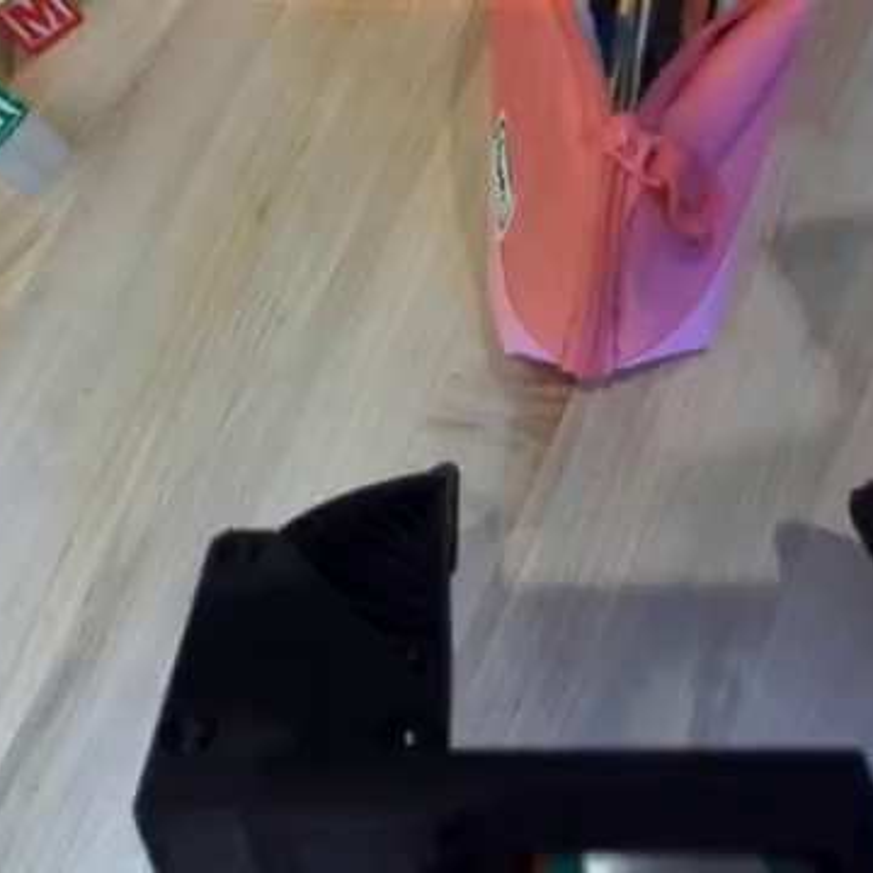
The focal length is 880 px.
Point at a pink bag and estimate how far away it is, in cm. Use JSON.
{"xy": [624, 185], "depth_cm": 24.3}
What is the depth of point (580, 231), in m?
0.257
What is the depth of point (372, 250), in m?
0.347
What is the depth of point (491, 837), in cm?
10.5
